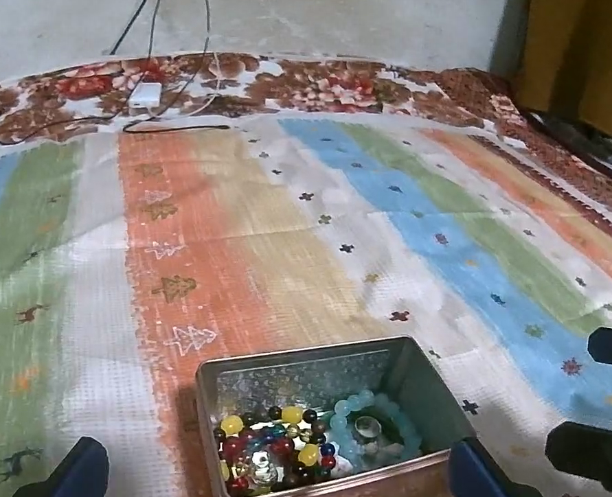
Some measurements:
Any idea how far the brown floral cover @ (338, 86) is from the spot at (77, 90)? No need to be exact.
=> I'd say 65 cm.
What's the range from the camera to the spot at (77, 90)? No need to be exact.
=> Around 86 cm.
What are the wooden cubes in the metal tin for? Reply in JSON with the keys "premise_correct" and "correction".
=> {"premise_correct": false, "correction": "The tin holds beaded jewellery, not wooden cubes."}
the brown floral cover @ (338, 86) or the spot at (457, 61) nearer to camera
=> The closer one is the brown floral cover @ (338, 86).
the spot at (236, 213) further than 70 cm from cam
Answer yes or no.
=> No
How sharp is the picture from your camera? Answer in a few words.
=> Somewhat soft and grainy
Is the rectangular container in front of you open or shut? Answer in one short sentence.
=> It is open, with no lid on top.
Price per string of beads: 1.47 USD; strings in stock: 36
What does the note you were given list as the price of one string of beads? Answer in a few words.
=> 1.47 USD per string
